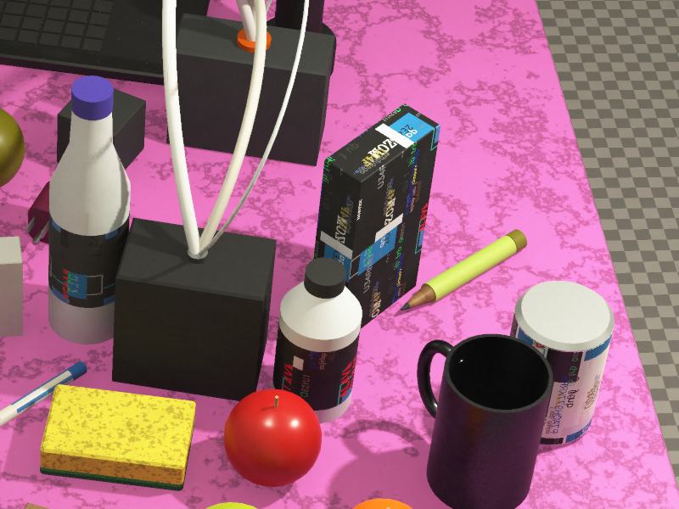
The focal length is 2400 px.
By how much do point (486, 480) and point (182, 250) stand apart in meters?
0.281

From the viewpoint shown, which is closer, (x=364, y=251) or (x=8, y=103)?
(x=364, y=251)

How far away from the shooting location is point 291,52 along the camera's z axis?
1980 millimetres

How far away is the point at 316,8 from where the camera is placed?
206.6 centimetres

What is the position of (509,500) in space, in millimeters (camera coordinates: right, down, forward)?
(125, 180, 1760)

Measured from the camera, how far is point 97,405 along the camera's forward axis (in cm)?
177.4

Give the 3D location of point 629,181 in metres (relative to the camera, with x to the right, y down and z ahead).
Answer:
(0.405, -0.101, 3.359)

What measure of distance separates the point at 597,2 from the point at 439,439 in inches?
79.06

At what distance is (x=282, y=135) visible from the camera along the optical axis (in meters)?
2.013

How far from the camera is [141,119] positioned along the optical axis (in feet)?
6.560

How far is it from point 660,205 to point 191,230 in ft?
5.446

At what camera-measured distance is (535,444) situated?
5.704 feet

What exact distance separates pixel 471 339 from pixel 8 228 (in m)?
0.426

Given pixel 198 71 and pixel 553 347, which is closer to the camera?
pixel 553 347

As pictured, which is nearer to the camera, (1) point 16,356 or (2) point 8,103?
(1) point 16,356

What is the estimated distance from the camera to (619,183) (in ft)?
11.005

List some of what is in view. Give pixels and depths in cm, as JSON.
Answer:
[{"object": "mug", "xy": [478, 436], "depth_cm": 170.9}, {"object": "can", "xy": [568, 349], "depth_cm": 174.8}]

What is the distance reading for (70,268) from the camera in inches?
71.03
